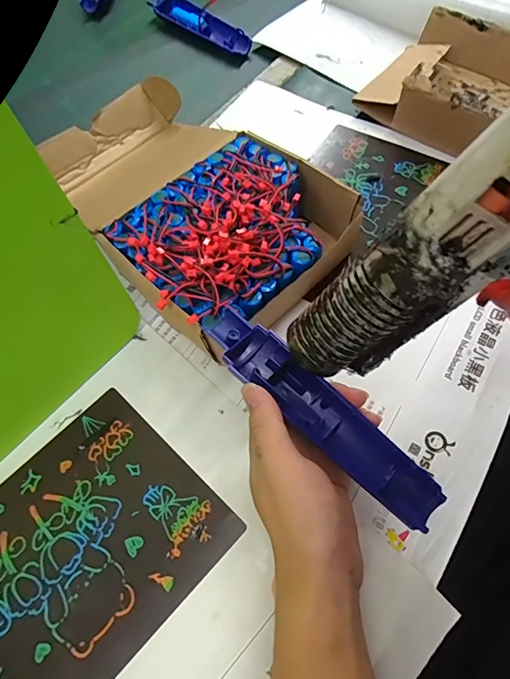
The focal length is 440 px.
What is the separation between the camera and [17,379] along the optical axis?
68.8 cm

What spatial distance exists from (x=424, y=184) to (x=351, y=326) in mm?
280

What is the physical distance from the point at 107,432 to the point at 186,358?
80mm

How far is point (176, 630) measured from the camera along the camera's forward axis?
25.9 centimetres

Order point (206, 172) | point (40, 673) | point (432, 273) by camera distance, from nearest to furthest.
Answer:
point (432, 273), point (40, 673), point (206, 172)

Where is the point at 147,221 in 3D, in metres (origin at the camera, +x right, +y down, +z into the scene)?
(-0.084, -0.092, 0.341)

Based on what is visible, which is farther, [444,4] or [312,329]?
[444,4]

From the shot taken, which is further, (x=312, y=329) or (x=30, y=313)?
(x=30, y=313)

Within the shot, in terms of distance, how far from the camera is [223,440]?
1.031ft

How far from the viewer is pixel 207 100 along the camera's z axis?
0.542 meters

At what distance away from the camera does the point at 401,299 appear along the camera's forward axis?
193 mm

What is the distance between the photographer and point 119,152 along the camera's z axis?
45.7 centimetres

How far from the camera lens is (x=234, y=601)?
0.259 metres

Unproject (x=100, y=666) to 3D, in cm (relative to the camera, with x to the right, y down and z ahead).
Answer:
(-9.0, 19.0, 25.4)

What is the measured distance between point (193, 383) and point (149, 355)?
0.043 meters

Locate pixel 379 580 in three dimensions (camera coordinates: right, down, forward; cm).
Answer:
(7.7, 15.0, 27.1)

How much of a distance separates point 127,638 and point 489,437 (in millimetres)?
265

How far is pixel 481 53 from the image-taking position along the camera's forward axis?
0.470 meters

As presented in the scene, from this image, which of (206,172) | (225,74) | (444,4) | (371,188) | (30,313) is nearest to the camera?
(206,172)

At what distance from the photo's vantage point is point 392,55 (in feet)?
1.665

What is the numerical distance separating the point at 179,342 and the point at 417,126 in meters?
0.322

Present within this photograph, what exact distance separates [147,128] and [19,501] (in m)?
0.379

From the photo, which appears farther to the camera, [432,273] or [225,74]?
[225,74]
